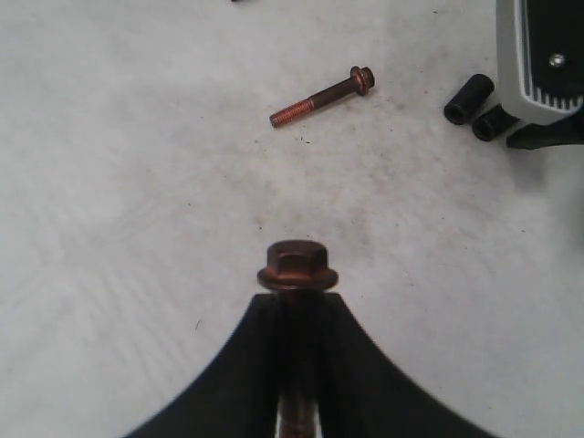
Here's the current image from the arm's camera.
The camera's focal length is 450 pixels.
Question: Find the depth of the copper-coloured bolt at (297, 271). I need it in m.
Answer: Approx. 0.106 m.

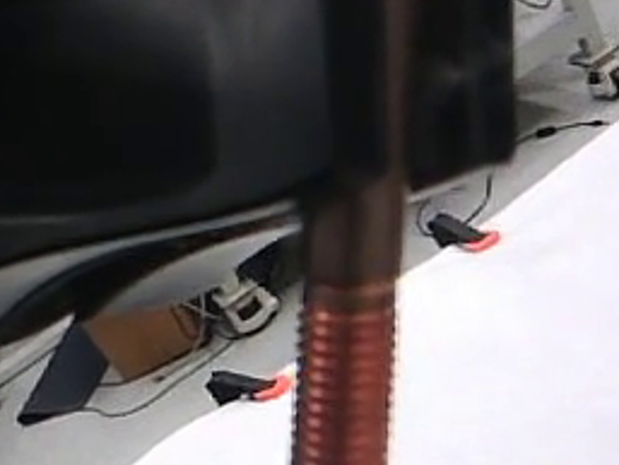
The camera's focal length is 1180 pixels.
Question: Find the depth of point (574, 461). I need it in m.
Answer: Approx. 0.529 m.

